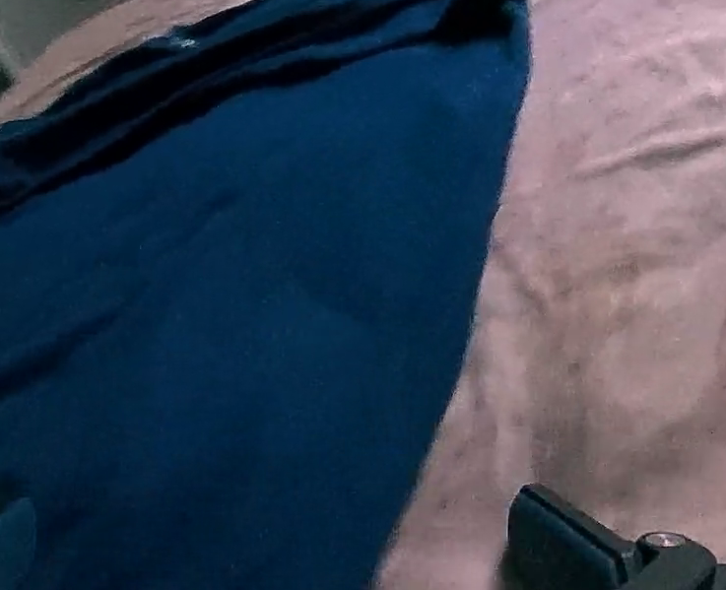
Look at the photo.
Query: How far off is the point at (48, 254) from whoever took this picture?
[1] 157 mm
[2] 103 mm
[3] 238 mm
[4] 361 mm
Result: [4]
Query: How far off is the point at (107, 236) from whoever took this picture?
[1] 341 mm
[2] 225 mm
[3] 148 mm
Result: [1]
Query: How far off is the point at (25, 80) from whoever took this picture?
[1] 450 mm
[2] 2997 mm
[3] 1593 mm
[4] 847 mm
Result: [4]
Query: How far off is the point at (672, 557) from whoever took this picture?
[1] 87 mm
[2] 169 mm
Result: [1]
